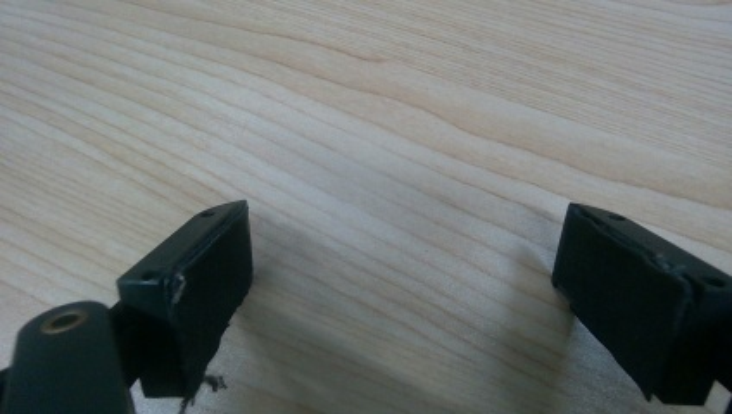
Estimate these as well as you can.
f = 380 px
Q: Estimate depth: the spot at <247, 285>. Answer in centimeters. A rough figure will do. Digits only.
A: 10
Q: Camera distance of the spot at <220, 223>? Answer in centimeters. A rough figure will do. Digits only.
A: 8
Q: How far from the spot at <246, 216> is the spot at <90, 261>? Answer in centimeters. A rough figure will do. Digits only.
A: 5
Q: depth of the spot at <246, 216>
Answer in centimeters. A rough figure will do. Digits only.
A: 9
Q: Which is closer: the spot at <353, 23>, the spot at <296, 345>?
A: spot at <296, 345>
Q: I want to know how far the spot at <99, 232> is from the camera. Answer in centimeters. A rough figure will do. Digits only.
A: 11
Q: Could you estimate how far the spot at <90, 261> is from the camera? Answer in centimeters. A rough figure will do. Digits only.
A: 10
